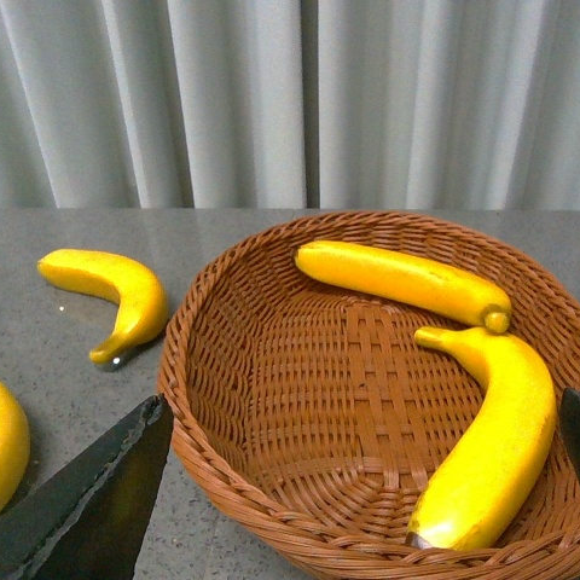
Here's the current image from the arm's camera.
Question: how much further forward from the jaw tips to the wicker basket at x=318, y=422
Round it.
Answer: 14 centimeters

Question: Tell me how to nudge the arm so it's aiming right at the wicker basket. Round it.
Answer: 0 centimeters left, 14 centimeters down

